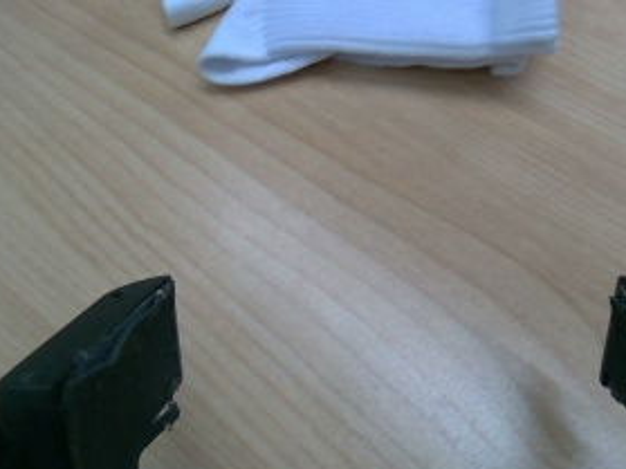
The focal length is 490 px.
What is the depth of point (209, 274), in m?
0.147
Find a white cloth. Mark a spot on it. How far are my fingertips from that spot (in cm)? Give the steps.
Where the fingertips would meet: at (385, 297), depth ≈ 11.2 cm
White cloth: at (277, 34), depth ≈ 17.7 cm
Ahead = object depth − fingertip depth = 17.7 − 11.2 = 6.5 cm
Right of the fingertips ≈ -3.4 cm
Down from the fingertips ≈ -9.2 cm
Distance = √(ahead² + right² + down²) = √(6.5² + (-3.4)² + (-9.2)²) = 11.8 cm
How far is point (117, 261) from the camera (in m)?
0.153
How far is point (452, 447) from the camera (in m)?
0.118
